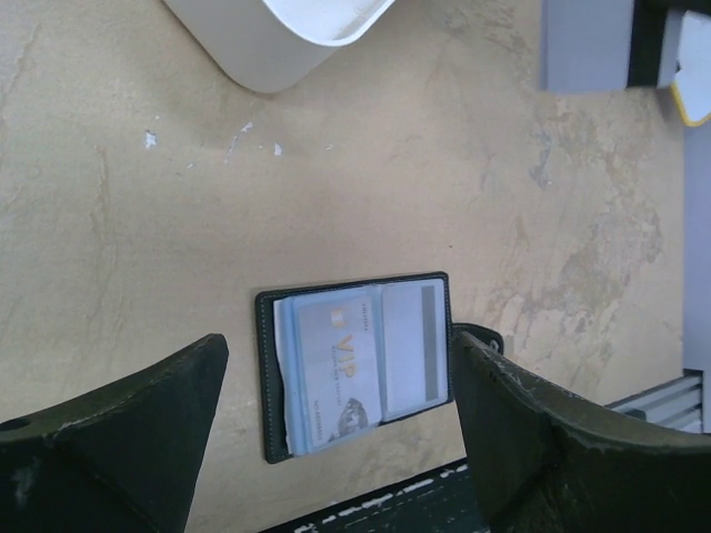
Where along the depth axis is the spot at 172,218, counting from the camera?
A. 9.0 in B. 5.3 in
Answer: A.
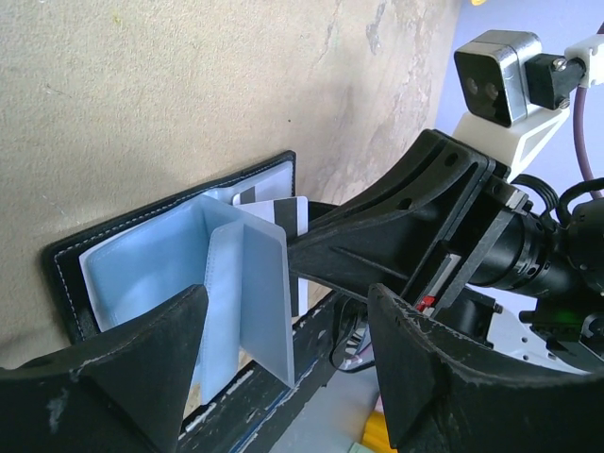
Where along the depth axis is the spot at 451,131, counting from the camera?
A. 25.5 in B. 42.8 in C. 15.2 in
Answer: A.
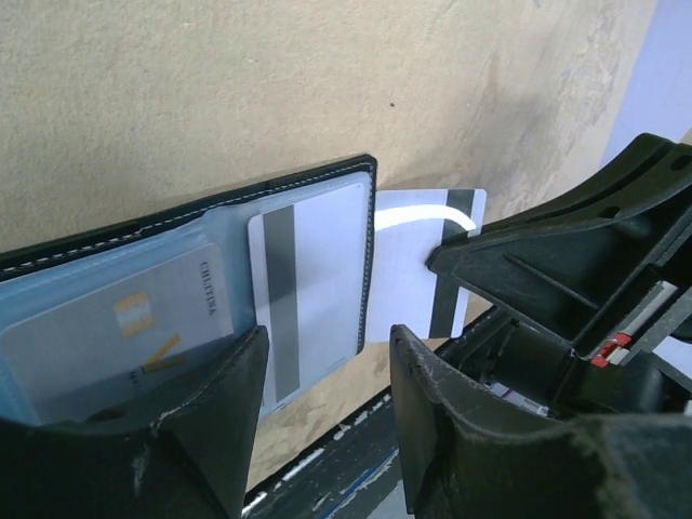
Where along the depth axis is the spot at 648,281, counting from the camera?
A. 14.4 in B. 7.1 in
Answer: B.
